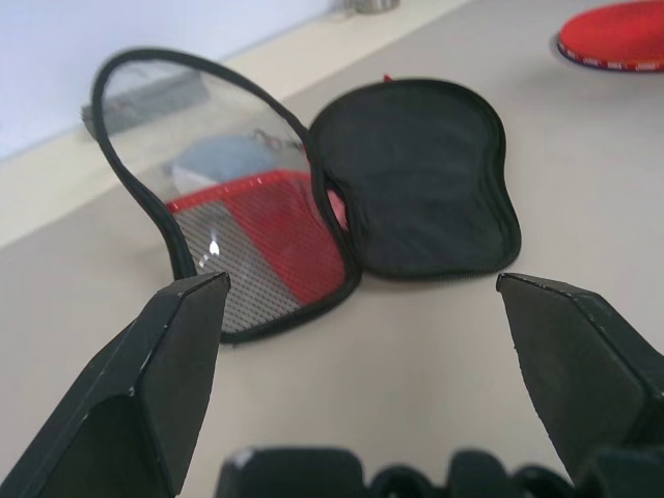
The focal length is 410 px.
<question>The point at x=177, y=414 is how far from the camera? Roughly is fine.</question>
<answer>~3 in</answer>
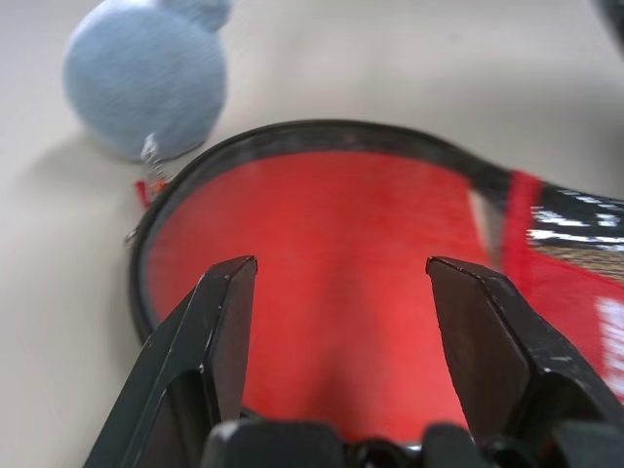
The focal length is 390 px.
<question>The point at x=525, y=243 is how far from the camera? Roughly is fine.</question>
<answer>~8 in</answer>
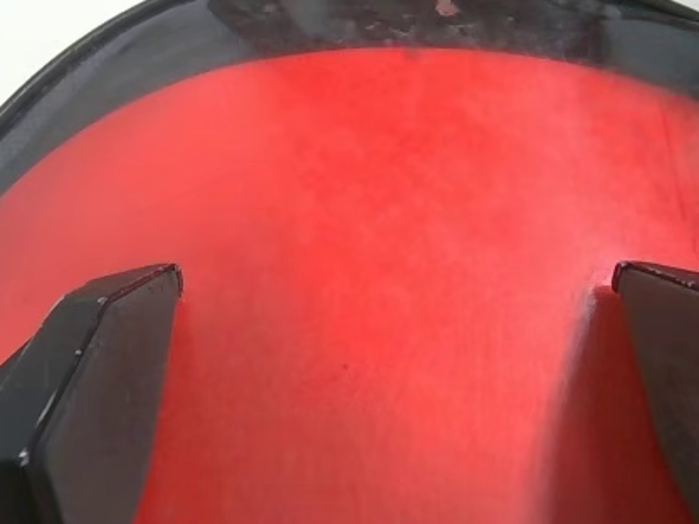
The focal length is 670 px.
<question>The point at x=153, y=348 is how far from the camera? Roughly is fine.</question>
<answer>~3 in</answer>
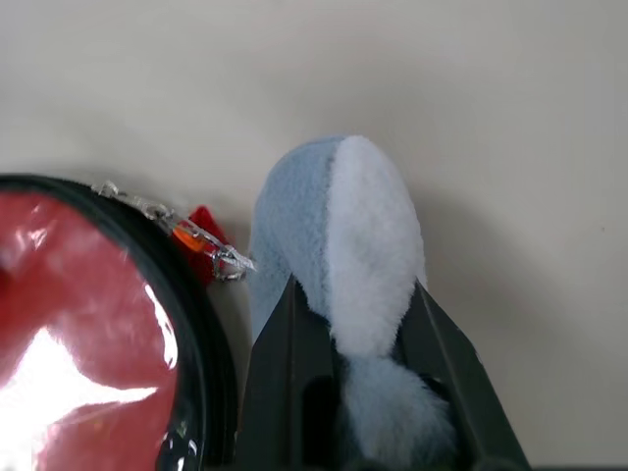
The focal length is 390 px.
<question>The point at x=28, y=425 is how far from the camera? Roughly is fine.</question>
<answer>~6 in</answer>
